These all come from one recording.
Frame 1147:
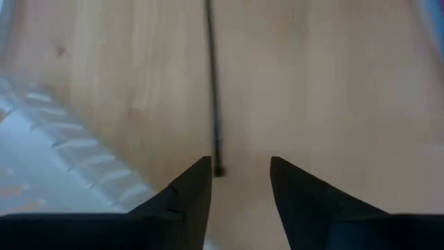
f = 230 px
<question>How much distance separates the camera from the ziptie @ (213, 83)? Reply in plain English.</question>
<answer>From where the picture was taken, the ziptie @ (213, 83) is about 0.156m away.</answer>
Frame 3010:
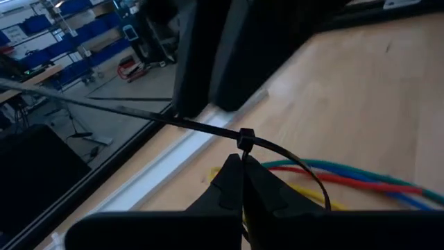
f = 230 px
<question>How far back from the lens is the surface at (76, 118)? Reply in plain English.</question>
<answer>The depth of the surface at (76, 118) is 2.357m.</answer>
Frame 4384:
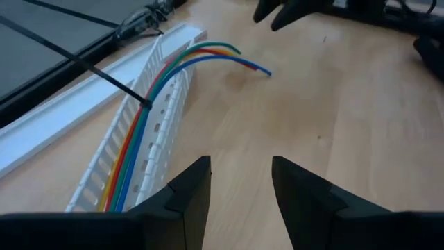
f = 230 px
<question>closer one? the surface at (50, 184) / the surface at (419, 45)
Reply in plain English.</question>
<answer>The surface at (50, 184) and the surface at (419, 45) differ in depth, and the closer of them is the surface at (50, 184).</answer>
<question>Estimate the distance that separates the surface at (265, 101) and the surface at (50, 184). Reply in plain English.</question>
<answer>The distance from the surface at (265, 101) to the surface at (50, 184) is 0.255m.</answer>
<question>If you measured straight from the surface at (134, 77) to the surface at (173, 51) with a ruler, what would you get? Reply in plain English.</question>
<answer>Between the surface at (134, 77) and the surface at (173, 51), the distance is 0.081m.</answer>
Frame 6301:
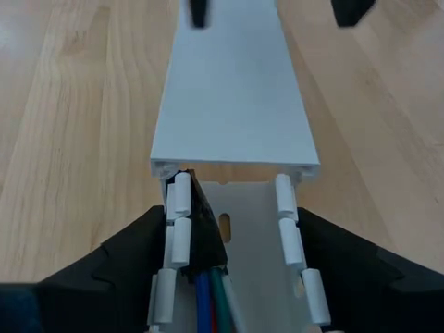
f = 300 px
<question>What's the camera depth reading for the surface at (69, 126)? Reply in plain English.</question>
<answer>The picture puts the surface at (69, 126) at a depth of 0.148m.</answer>
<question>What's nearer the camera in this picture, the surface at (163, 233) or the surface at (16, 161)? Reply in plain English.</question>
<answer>Depth-wise, of the surface at (163, 233) and the surface at (16, 161), the nearer is the surface at (163, 233).</answer>
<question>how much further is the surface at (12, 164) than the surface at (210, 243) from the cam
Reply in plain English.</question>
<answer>The distance from the camera to the surface at (12, 164) exceeds that to the surface at (210, 243) by 0.034m.</answer>
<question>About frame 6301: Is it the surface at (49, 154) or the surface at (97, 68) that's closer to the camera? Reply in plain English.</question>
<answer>Of the surface at (49, 154) and the surface at (97, 68), the shallower in depth is the surface at (49, 154).</answer>
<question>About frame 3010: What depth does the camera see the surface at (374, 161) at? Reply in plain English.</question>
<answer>The surface at (374, 161) appears at a camera distance of 0.197m.</answer>
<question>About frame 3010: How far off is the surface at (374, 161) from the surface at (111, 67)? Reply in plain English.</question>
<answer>The actual distance between the surface at (111, 67) and the surface at (374, 161) is close to 5.193m.</answer>
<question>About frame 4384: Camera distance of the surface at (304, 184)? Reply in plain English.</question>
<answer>The distance between the lens and the surface at (304, 184) is 0.075m.</answer>
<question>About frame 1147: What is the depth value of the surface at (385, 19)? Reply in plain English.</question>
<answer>The surface at (385, 19) has a depth from the camera of 0.160m.</answer>
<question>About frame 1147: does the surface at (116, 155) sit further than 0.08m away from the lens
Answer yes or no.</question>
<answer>yes</answer>
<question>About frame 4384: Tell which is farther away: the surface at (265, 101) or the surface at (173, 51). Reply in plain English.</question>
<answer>Of the surface at (265, 101) and the surface at (173, 51), the more distant from the viewpoint is the surface at (173, 51).</answer>
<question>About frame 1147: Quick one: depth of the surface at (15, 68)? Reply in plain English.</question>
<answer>The surface at (15, 68) appears at a camera distance of 0.156m.</answer>
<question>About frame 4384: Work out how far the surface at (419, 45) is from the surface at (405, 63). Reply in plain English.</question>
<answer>From the surface at (419, 45) to the surface at (405, 63) it is 0.040m.</answer>
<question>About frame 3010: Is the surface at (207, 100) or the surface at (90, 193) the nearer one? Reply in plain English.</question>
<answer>Checking the surface at (207, 100) against the surface at (90, 193), the one with less depth is the surface at (207, 100).</answer>
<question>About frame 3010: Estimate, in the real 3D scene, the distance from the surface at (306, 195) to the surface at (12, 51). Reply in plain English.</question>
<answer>The straight-line distance between the surface at (306, 195) and the surface at (12, 51) is 5.521m.</answer>
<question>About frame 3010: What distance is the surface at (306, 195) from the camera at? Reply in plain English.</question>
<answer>The distance between the lens and the surface at (306, 195) is 0.197m.</answer>
